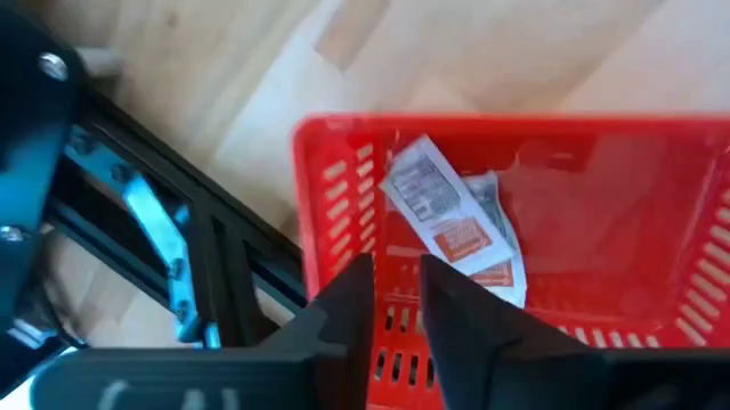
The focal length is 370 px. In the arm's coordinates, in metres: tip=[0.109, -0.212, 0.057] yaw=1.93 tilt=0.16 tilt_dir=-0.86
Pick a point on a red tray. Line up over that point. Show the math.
Red tray: pixel (684, 245)
Spot straight below the gripper: (409, 211)
Gap right in the image ~ 0.109 m
Gap up in the image ~ -0.010 m
Image right, in the arm's axes = (cos(yaw), sin(yaw)) = (cos(1.93), sin(1.93)) = (-0.352, 0.936)
Image up, in the arm's axes = (-sin(yaw), cos(yaw)) = (-0.936, -0.352)
Move = gap right * image right + gap up * image up = 0.109 * (-0.352, 0.936) + (-0.010) * (-0.936, -0.352) = (-0.029, 0.106) m
New position = tip + move = (0.109, -0.212) + (-0.029, 0.106) = (0.080, -0.106) m
Distance to move = sqrt((-0.029)**2 + 0.106**2) = 0.110 m
Lined up already (within 0.02 m)? 0.110 >= 0.02, so no
